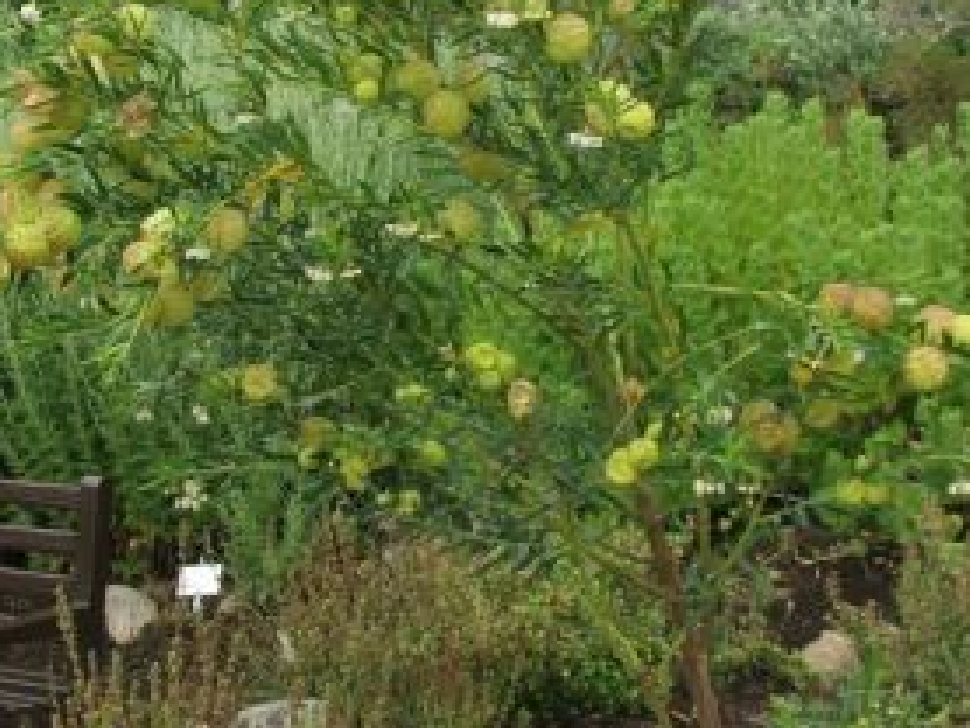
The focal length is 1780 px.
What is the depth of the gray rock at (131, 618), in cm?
466.0
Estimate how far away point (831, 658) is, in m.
3.751
